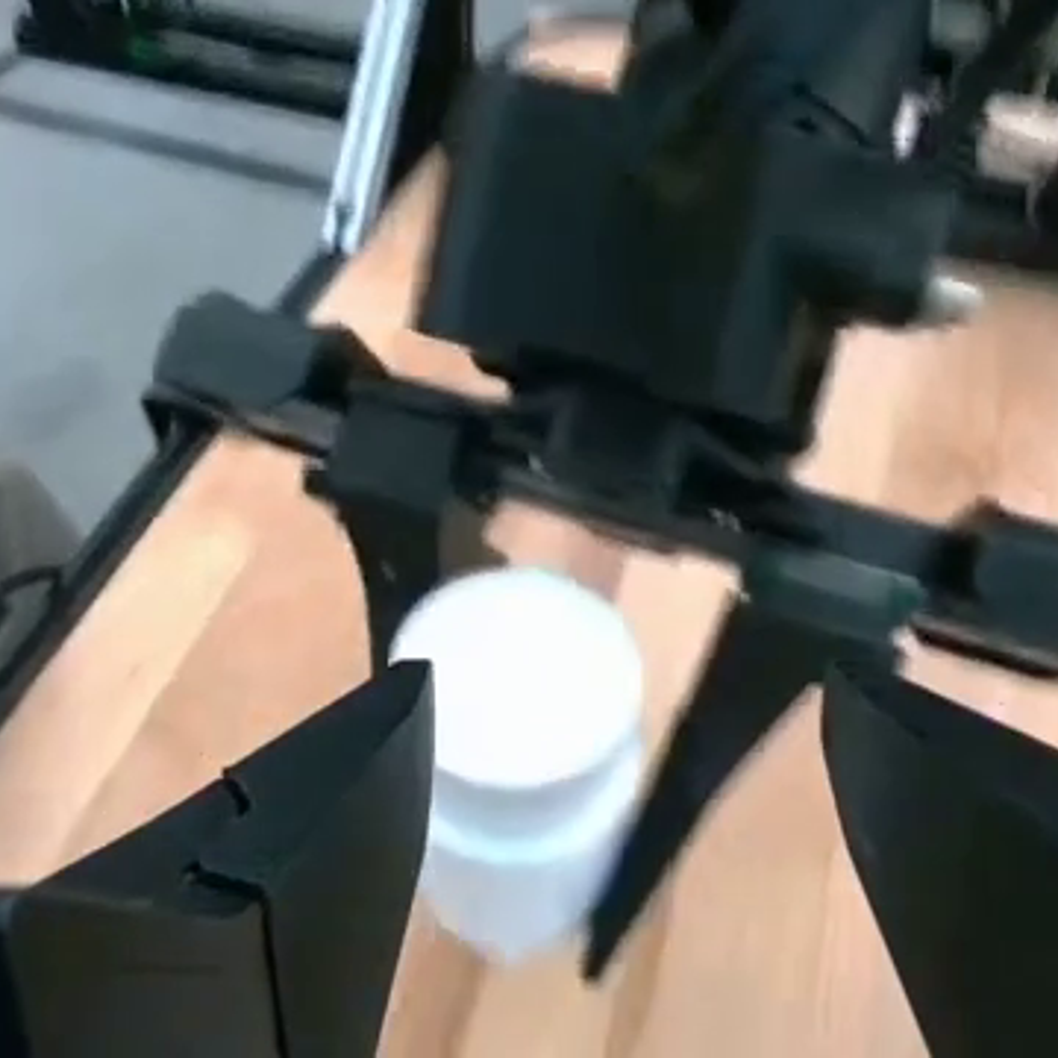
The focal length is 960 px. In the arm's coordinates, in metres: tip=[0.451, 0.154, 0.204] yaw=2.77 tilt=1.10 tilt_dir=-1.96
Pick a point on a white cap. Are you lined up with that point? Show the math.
White cap: at (524, 645)
Going straight down, the gripper lands at: (602, 819)
Offset right in the picture ~ -0.012 m
Offset up in the picture ~ 0.021 m
Picture right, in the arm's axes = (cos(yaw), sin(yaw)) = (cos(2.77), sin(2.77)) = (-0.932, 0.363)
Picture up, in the arm's axes = (-sin(yaw), cos(yaw)) = (-0.363, -0.932)
Move = offset right * picture right + offset up * picture up = -0.012 * (-0.932, 0.363) + 0.021 * (-0.363, -0.932) = (0.004, -0.024) m
Goal = tip + move = (0.451, 0.154) + (0.004, -0.024) = (0.455, 0.130) m
Distance to move = sqrt(0.004**2 + (-0.024)**2) = 0.024 m
Lined up (within 0.02 m)? 0.024 >= 0.02, so no
